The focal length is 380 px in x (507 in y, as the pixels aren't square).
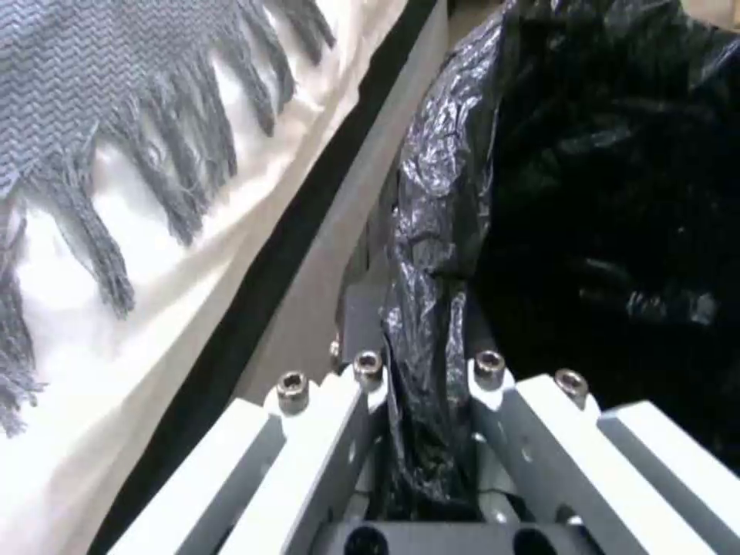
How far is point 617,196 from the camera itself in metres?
0.181

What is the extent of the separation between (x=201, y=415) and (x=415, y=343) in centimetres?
38.0

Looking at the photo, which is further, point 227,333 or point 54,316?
point 227,333

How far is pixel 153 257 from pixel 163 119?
9.2 cm

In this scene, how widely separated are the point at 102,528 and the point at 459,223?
14.87 inches

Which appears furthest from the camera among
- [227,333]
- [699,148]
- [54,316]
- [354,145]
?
[354,145]

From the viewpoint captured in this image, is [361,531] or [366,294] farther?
[366,294]

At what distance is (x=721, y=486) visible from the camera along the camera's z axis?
0.209 feet

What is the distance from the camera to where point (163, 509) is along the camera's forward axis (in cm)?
6.5

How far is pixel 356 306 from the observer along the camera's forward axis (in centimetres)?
11.6

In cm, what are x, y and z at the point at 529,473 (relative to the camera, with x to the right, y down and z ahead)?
(3.5, 3.2, 8.1)

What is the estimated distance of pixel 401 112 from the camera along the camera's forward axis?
76.8 cm

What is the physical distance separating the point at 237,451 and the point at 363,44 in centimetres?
63.0

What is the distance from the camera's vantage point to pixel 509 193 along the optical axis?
7.26 inches

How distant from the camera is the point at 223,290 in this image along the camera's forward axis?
0.390 m

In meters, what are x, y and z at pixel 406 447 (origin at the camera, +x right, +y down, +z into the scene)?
(0.010, 0.033, 0.096)

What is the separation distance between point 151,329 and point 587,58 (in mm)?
327

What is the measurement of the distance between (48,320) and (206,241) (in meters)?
0.128

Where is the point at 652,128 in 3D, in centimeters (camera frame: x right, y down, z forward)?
(12.4, -4.9, 16.3)

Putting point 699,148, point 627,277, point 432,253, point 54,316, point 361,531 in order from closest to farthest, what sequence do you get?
1. point 361,531
2. point 432,253
3. point 699,148
4. point 627,277
5. point 54,316

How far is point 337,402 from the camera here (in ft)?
0.282

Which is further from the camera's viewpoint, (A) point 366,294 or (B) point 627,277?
(B) point 627,277

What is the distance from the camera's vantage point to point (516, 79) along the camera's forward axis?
0.459 feet
